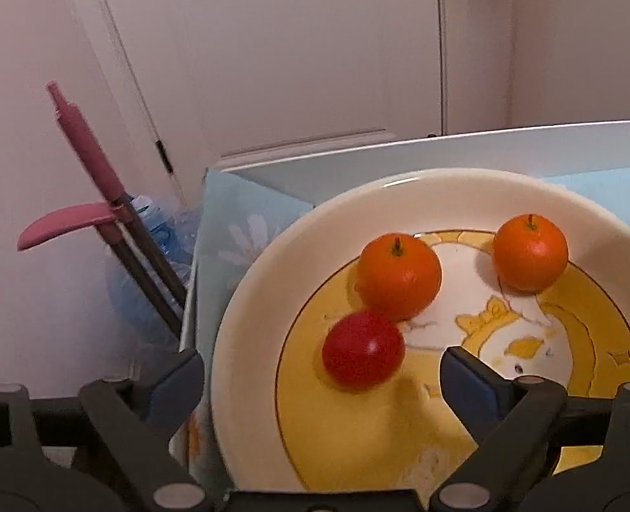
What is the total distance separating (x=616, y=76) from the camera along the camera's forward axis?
2.144 feet

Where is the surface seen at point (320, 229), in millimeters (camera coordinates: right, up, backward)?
(3, 13, -230)

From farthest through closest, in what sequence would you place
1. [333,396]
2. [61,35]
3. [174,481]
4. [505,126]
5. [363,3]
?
[505,126]
[363,3]
[61,35]
[333,396]
[174,481]

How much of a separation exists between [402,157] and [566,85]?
0.813 meters

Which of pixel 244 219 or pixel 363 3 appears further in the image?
pixel 363 3

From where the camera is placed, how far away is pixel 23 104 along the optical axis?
731 mm

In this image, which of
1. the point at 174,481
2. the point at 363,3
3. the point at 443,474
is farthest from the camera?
the point at 363,3

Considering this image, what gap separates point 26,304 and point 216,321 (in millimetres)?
676

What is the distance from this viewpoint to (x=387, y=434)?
0.595ft

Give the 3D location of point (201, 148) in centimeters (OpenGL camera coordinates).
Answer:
(-30.8, 29.0, -125.9)

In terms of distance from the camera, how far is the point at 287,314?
21.8 cm

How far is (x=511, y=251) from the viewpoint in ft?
0.663

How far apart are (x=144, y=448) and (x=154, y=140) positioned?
126.0 centimetres

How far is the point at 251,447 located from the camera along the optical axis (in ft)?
0.537

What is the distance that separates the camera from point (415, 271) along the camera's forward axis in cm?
20.3

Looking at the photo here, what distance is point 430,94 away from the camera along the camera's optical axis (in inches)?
46.08

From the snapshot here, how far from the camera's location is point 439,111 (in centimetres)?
121.0

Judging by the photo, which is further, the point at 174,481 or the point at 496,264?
the point at 496,264

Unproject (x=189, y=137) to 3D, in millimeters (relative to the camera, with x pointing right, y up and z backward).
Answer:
(-334, 313, -1229)

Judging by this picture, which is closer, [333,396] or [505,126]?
[333,396]

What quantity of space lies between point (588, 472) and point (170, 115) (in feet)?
4.102

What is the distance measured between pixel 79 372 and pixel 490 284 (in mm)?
834

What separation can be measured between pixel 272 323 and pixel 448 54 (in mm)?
1078
